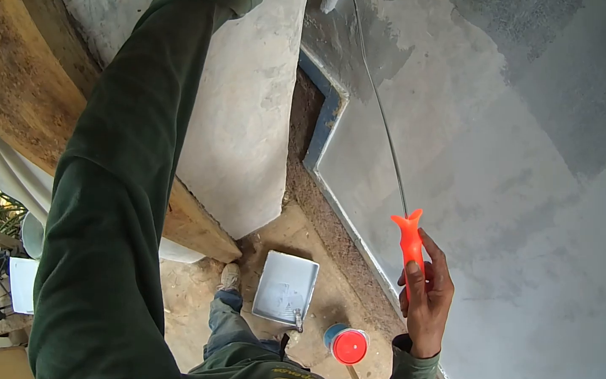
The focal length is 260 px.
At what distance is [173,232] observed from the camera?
1.655ft

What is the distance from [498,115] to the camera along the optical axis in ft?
0.930

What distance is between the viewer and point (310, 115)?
2.608 ft

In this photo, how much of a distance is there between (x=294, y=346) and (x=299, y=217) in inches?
27.76

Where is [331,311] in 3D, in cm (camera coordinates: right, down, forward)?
(15.4, 65.5, 127.8)

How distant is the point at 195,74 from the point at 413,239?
326 mm

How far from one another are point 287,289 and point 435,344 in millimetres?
1062

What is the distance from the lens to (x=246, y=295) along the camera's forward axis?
1226 mm

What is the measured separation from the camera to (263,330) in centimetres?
121.8

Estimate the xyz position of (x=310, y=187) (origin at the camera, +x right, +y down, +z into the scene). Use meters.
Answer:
(0.034, -0.009, 1.126)

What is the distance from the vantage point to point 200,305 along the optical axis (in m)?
1.176

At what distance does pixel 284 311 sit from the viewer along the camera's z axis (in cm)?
122.0

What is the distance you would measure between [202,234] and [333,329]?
0.964 meters

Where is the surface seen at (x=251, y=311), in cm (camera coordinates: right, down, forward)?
(-25.4, 61.3, 118.6)

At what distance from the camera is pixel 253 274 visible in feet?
4.193

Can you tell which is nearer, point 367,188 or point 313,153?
point 367,188

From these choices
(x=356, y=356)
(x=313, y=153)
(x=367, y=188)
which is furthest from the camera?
(x=356, y=356)

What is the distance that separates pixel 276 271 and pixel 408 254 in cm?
103.5

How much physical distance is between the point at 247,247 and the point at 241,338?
0.720 m

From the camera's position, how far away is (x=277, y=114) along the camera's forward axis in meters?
0.546

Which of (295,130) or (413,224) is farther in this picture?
(295,130)

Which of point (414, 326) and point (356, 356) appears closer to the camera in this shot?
point (414, 326)

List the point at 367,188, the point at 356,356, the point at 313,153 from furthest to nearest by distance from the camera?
the point at 356,356, the point at 313,153, the point at 367,188
